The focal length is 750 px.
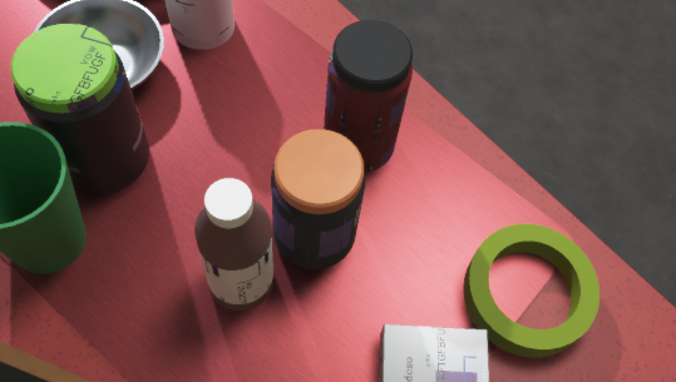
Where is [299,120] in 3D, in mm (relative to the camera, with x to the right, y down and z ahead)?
(-35, -64, 690)

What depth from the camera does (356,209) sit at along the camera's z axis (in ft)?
1.819

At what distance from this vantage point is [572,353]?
60.4 centimetres

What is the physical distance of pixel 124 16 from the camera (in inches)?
28.00

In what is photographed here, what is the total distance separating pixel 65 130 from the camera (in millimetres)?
550

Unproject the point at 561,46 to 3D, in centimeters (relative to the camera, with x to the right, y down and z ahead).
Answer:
(51.6, -33.3, 170.7)

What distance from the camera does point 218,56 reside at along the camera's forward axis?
2.355ft

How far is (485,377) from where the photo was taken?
0.562m

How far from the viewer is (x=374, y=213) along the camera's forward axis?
651 mm

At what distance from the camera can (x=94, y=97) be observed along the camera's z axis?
534mm

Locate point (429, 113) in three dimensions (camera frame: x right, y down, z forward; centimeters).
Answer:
(8.6, -7.3, 70.4)

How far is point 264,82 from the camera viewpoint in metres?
0.708
